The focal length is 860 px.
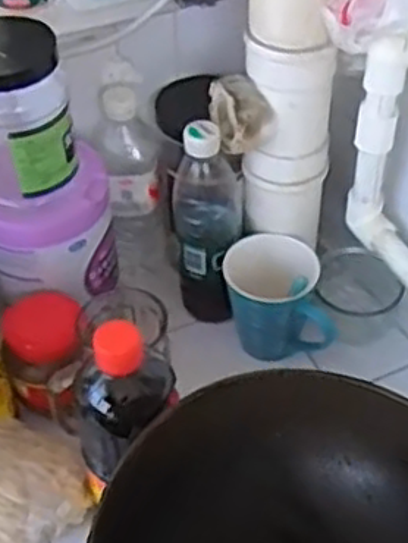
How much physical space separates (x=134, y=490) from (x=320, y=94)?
38.9 centimetres

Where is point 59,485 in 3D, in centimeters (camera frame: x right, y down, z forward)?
(-12.2, 18.2, 73.5)

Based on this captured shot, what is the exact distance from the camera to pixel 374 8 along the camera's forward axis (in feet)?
2.19

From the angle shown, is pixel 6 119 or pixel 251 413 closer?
pixel 251 413

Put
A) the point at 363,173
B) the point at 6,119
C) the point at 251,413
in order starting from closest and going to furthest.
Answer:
the point at 251,413 → the point at 6,119 → the point at 363,173

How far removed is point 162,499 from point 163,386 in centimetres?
11.9

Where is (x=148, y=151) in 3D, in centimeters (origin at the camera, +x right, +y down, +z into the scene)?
(-5.3, -11.7, 85.3)

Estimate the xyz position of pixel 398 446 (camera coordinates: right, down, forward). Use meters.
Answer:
(0.144, 0.130, 0.631)

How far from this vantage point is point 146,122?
849mm

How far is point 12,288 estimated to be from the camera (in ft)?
2.67

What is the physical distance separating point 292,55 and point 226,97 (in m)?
0.08

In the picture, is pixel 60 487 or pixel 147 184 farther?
pixel 147 184

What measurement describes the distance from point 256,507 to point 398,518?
10.9 centimetres

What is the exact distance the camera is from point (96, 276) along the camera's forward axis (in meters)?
0.83

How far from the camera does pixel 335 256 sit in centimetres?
87.7

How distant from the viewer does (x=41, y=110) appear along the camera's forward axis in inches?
28.14

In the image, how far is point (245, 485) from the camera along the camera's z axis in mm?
609

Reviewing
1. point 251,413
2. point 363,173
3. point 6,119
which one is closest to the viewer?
point 251,413

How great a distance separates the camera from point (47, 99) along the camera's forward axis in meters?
0.71

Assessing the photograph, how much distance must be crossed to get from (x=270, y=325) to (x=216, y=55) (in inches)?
10.72

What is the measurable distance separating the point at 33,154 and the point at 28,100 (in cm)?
4.3

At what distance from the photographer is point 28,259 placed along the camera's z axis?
2.596ft

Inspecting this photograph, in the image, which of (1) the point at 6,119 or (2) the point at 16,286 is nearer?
(1) the point at 6,119
